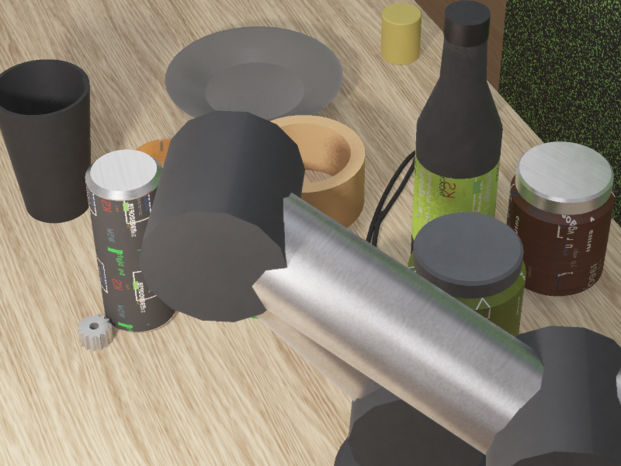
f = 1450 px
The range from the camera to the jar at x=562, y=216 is 1027 mm.
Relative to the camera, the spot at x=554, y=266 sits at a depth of 1054 mm.
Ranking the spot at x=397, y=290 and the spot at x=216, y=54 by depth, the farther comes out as the spot at x=216, y=54.
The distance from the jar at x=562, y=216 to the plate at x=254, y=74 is 374 mm.
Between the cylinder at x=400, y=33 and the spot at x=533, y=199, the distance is 309 mm.
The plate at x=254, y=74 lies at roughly 1293 mm from the camera.
